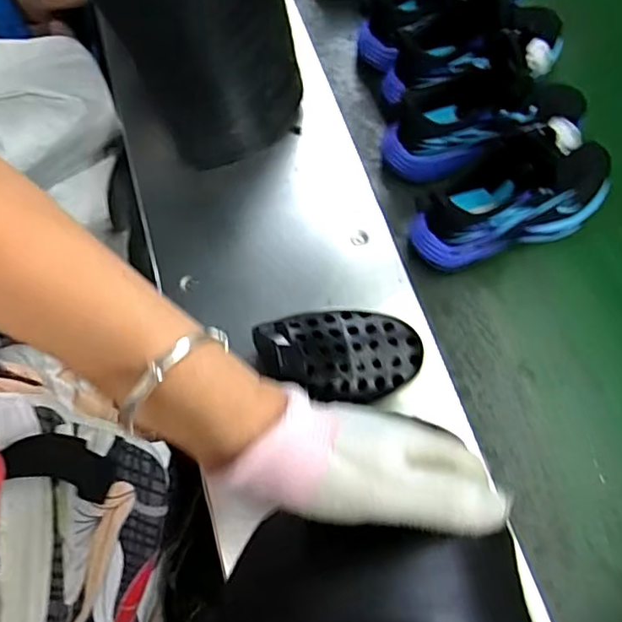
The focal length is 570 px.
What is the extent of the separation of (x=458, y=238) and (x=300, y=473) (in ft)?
1.22

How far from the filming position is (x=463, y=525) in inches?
9.63

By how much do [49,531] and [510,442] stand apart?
379mm

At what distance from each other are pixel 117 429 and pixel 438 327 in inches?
12.39

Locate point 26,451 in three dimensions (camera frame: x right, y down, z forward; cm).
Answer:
(-16.5, 8.1, 33.2)

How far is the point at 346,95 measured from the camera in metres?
0.69

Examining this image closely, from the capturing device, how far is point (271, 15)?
0.50 m

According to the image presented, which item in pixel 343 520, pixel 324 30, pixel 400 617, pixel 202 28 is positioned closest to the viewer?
pixel 400 617

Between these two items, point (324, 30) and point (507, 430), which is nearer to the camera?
point (507, 430)

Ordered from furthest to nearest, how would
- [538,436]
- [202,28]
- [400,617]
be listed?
[538,436]
[202,28]
[400,617]

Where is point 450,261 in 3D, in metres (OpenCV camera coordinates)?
(0.137, -0.049, 0.567)

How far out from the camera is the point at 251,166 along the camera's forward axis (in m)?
0.63

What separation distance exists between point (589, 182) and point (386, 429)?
1.442 ft

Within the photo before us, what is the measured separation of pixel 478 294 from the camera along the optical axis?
1.929 feet

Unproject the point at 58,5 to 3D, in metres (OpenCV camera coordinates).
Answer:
(-0.501, -0.607, 1.143)

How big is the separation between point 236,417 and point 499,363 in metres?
0.37

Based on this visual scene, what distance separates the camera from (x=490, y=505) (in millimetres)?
248

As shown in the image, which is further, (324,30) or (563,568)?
(324,30)

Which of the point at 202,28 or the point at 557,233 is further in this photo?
the point at 557,233

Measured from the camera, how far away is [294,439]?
0.775 ft

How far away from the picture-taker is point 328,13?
0.73m

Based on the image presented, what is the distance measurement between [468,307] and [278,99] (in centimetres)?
29.3

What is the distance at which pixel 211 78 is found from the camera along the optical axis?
0.52 m
